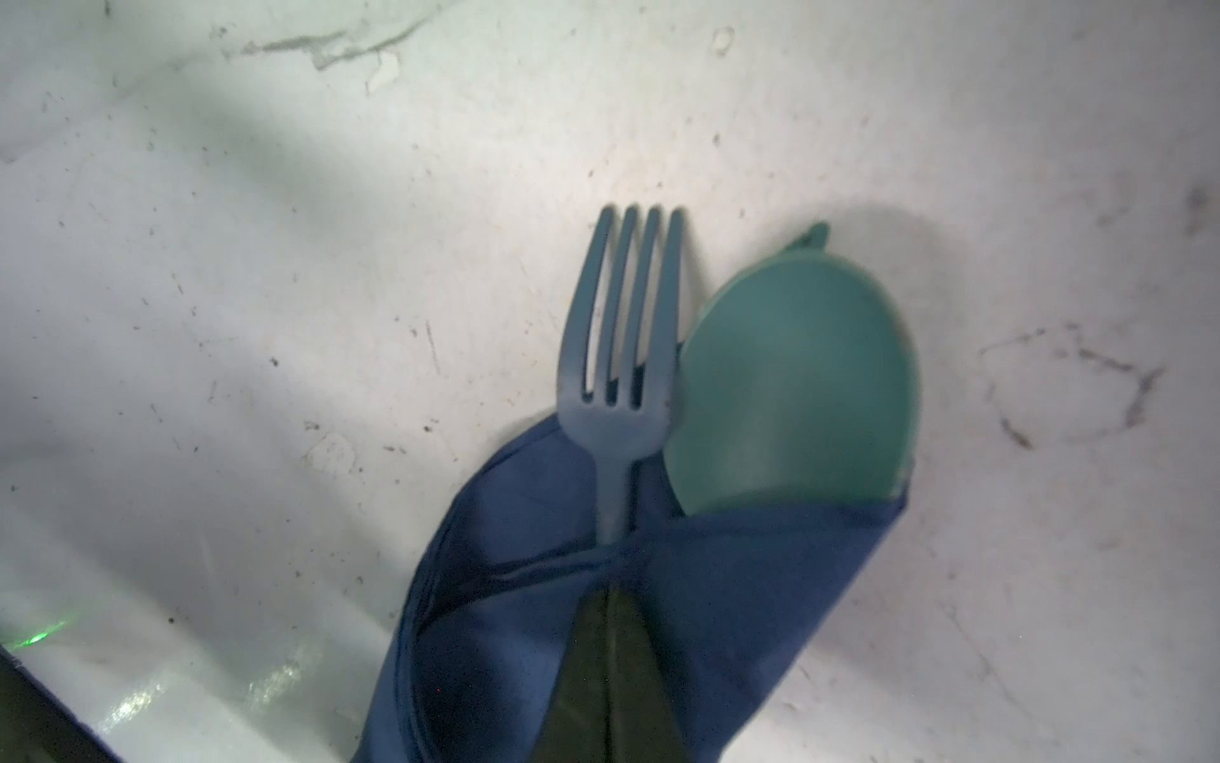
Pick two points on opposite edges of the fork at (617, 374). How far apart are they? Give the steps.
Real size ~ 2.3 cm
Edges: (557, 369), (673, 380)
Size in the image = sqrt((673 - 557)**2 + (380 - 369)**2) = 117 px
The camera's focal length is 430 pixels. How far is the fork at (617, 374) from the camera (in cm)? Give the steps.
Depth = focal length * real size / size in the image = 430 * 2.3 / 117 = 8.5 cm
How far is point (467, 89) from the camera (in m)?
0.10
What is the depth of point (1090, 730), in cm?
8.1
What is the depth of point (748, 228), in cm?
8.4
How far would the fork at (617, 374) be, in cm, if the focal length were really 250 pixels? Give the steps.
Depth = focal length * real size / size in the image = 250 * 2.3 / 117 = 4.9 cm
